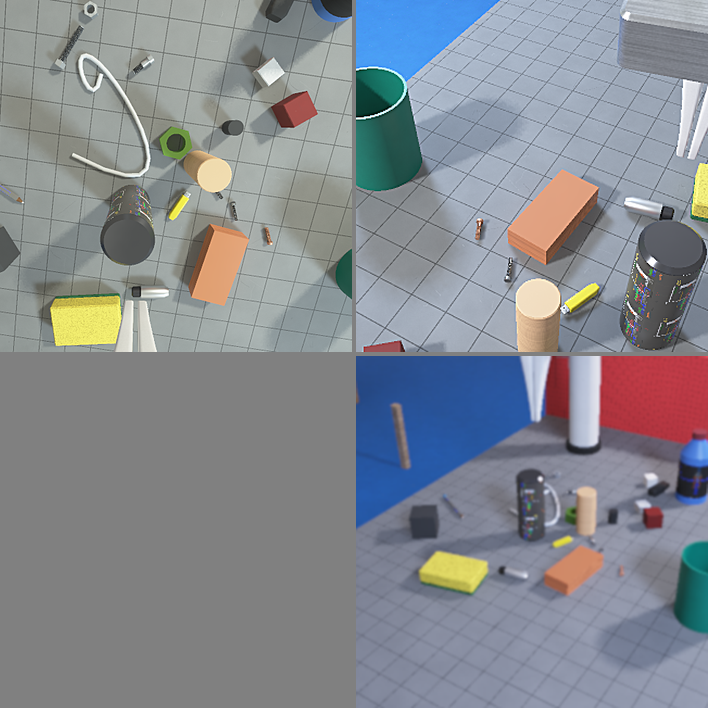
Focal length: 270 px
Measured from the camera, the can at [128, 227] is 24.5 cm away.
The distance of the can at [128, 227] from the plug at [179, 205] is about 14.3 cm.
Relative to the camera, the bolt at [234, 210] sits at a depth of 39.5 cm.
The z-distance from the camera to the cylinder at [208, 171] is 29.3 cm.
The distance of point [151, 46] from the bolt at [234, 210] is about 24.9 cm.
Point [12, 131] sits 33.6 cm from the camera.
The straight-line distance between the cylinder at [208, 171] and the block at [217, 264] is 16.0 cm.
